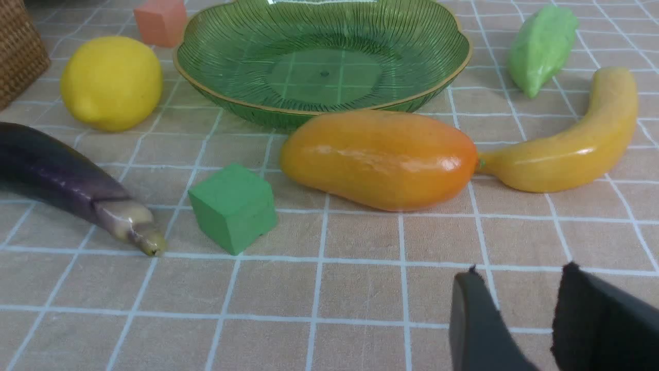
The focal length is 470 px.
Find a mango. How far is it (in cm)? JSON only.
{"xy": [379, 157], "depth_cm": 26.9}
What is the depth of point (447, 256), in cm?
27.6
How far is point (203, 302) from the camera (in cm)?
25.5
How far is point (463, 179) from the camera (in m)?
0.275
